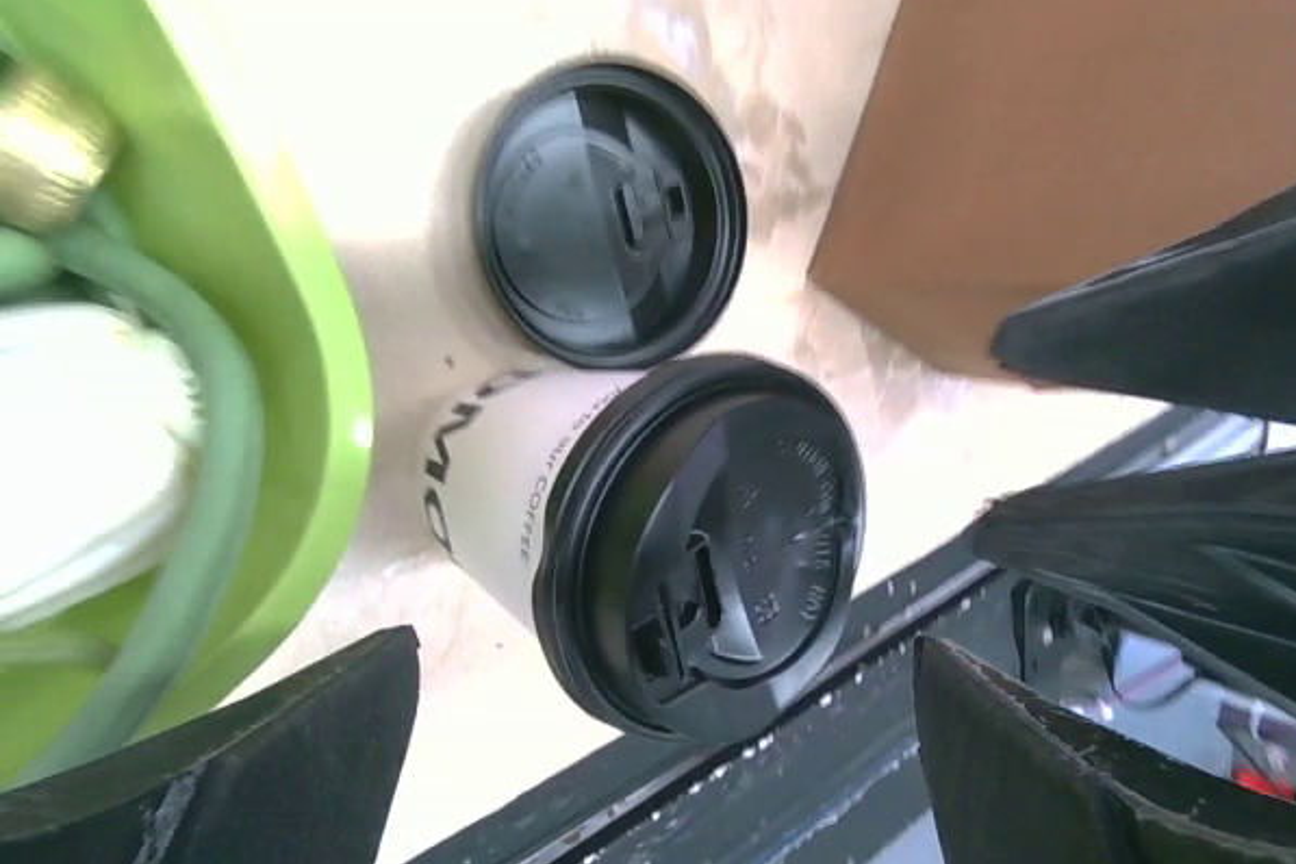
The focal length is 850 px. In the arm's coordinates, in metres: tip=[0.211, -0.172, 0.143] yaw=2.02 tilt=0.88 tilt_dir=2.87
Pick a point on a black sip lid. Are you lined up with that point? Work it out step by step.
Black sip lid: pixel (706, 519)
Going straight down, the gripper lands at: (603, 616)
Gap right in the picture ≈ 0.024 m
Gap up in the picture ≈ 0.015 m
Picture right, in the arm's axes = (cos(yaw), sin(yaw)) = (cos(2.02), sin(2.02)) = (-0.434, 0.901)
Picture up, in the arm's axes = (-sin(yaw), cos(yaw)) = (-0.901, -0.434)
Move = gap right * picture right + gap up * picture up = 0.024 * (-0.434, 0.901) + 0.015 * (-0.901, -0.434) = (-0.024, 0.015) m
New position = tip + move = (0.211, -0.172) + (-0.024, 0.015) = (0.187, -0.157) m
Distance to move = sqrt((-0.024)^2 + 0.015^2) = 0.028 m
Lined up (within 0.02 m)? 0.028 >= 0.02, so no
